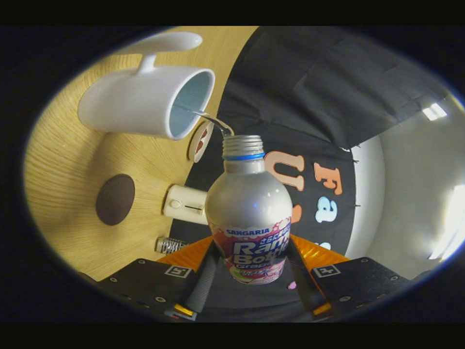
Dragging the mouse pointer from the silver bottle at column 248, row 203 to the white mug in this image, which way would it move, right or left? Left.
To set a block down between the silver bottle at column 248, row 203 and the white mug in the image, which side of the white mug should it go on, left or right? Right.
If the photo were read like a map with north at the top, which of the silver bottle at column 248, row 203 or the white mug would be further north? The white mug.
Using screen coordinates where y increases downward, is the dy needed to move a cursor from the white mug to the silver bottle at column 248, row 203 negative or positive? Positive.
